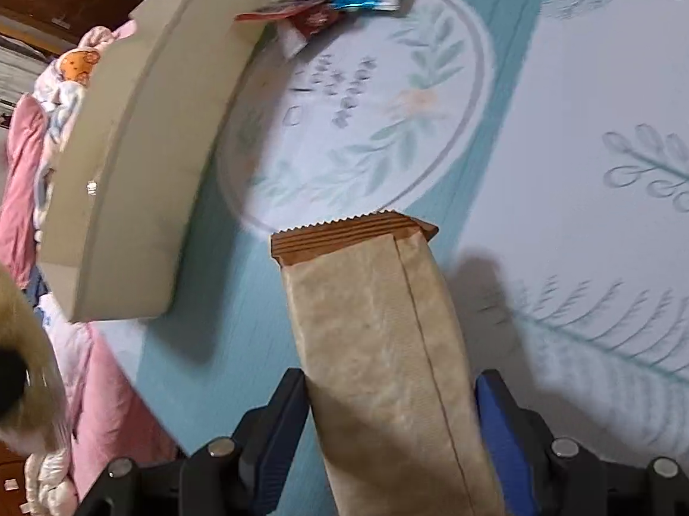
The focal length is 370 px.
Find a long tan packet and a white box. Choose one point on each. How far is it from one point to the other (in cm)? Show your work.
Long tan packet: at (390, 383), depth: about 11.2 cm
White box: at (152, 134), depth: about 20.3 cm
Gap in the image plane: about 21.9 cm
Depth gap = 20.3 - 11.2 = 9.1 cm
Total distance = sqrt(gap in the image plane^2 + depth gap^2) = sqrt(21.9^2 + 9.1^2) = 23.7 cm
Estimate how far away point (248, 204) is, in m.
0.23
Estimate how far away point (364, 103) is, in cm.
20.0
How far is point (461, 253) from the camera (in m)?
0.17
